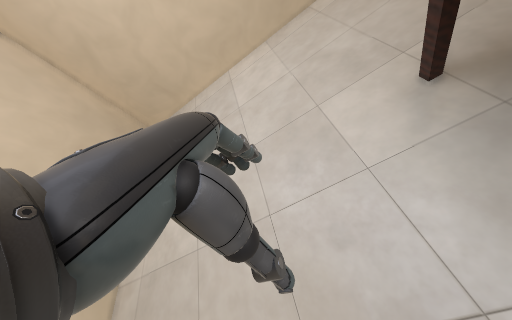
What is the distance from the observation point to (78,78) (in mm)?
2175

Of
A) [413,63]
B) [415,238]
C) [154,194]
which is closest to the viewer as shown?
[154,194]

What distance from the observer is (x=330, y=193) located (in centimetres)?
99.9

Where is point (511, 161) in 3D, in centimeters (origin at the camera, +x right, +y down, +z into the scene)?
(97.0, 0.6, 70.1)

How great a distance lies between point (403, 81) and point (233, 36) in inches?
74.42

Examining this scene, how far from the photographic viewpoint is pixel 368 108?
3.679 feet

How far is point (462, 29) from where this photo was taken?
1.048 m

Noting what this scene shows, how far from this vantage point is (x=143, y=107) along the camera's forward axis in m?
2.598

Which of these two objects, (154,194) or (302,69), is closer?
(154,194)

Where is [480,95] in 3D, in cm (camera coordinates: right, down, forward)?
(103.7, -29.8, 85.3)

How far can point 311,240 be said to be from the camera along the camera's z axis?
3.073ft

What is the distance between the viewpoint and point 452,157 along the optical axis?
2.621 feet

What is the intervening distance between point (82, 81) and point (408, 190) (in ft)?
10.708

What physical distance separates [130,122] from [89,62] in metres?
0.770

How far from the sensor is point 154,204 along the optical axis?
0.066 metres

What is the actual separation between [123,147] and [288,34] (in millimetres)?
2497

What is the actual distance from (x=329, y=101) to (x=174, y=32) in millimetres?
1899

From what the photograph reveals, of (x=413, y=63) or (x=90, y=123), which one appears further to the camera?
(x=90, y=123)

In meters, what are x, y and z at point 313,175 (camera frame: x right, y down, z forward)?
(0.343, 0.093, 1.101)

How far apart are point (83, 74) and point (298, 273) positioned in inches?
117.64

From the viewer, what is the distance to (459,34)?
3.422 ft

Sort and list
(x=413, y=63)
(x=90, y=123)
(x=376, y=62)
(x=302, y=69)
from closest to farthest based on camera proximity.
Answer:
1. (x=413, y=63)
2. (x=376, y=62)
3. (x=302, y=69)
4. (x=90, y=123)

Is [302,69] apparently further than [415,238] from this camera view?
Yes
